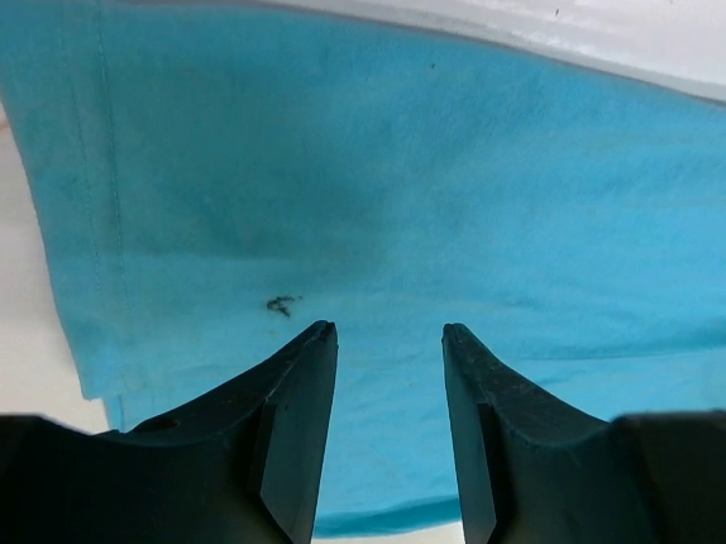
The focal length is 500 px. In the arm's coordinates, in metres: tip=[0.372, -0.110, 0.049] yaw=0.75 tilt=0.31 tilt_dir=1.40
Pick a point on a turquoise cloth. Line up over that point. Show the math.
Turquoise cloth: at (225, 160)
Spot straight below the gripper: (368, 263)
Error right in the image ≈ -0.037 m
Error up in the image ≈ 0.047 m
Image right, in the arm's axes = (cos(yaw), sin(yaw)) = (cos(0.75), sin(0.75)) = (0.732, 0.682)
Image up, in the arm's axes = (-sin(yaw), cos(yaw)) = (-0.682, 0.732)
Move = error right × image right + error up × image up = -0.037 × (0.732, 0.682) + 0.047 × (-0.682, 0.732) = (-0.059, 0.009) m
Goal = tip + move = (0.372, -0.110) + (-0.059, 0.009) = (0.313, -0.101) m
Distance to move = √((-0.059)² + 0.009²) = 0.060 m
Lined up to begin with (within 0.02 m)? 0.060 ≥ 0.02, so no
